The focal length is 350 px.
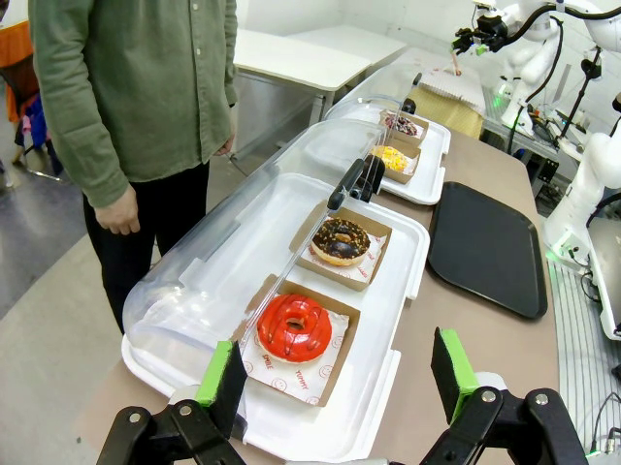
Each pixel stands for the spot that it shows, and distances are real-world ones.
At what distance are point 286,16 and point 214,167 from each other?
1.084 m

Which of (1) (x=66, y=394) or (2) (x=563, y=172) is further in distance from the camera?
(2) (x=563, y=172)

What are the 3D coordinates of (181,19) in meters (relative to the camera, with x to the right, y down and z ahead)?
(-0.219, -0.371, 0.491)

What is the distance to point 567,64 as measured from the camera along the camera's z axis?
6.097ft

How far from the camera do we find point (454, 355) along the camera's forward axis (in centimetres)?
11.3

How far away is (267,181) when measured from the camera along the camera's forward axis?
0.581 meters

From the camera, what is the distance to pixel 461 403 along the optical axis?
0.096 m

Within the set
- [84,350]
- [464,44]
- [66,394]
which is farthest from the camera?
[84,350]

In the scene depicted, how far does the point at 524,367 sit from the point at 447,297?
17.4 cm

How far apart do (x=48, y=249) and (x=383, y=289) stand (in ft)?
5.392

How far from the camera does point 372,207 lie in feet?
2.079

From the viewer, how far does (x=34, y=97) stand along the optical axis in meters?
1.555

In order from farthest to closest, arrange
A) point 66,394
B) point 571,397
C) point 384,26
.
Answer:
point 384,26
point 66,394
point 571,397

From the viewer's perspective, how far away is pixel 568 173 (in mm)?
2591

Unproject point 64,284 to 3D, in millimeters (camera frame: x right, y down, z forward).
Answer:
(-1089, 207, 1284)

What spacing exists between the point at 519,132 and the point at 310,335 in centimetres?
175.7

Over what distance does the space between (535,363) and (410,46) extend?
274.9 centimetres

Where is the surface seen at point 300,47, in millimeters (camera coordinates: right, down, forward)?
(-48, -894, 1492)

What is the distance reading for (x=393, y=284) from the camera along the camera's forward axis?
533 mm

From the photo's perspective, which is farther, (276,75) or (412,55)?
(412,55)

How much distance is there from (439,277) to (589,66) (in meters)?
1.835

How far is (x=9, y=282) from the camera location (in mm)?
1205

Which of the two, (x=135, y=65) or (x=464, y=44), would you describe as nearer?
(x=135, y=65)
